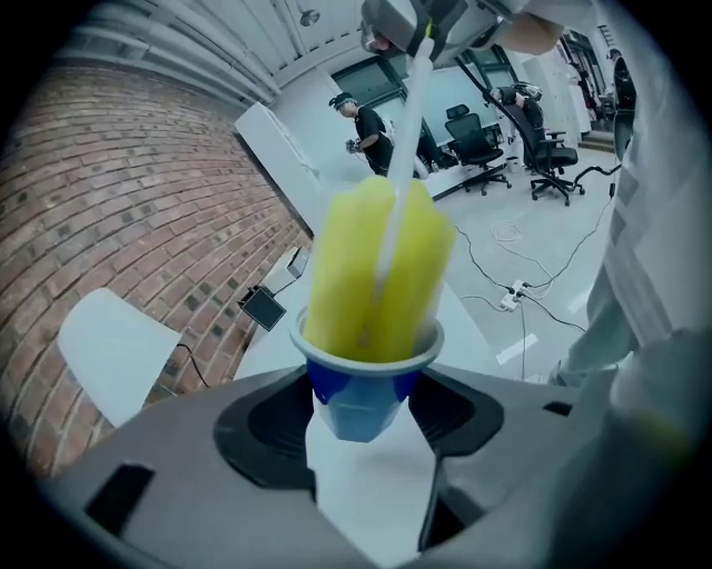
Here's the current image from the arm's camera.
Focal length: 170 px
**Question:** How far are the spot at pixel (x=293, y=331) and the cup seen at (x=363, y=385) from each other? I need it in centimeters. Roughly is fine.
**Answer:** 3 centimetres

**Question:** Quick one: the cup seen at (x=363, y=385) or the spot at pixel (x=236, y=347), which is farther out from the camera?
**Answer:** the spot at pixel (x=236, y=347)

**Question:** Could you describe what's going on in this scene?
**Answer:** A gripper holds a cup in the foreground while a yellow object on a pale stick is held in or just above it. Behind it is a bright room with a brick wall, desk chairs and cables running across the floor. A person in dark clothes stands in the background.

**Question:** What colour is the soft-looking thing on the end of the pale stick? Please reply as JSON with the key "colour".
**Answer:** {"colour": "yellow"}

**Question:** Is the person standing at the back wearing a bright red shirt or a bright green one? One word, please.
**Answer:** Neither

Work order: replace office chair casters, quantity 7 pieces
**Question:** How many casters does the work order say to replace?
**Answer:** The work order says to replace 7 casters.

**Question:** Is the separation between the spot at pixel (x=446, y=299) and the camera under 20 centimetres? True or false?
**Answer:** false

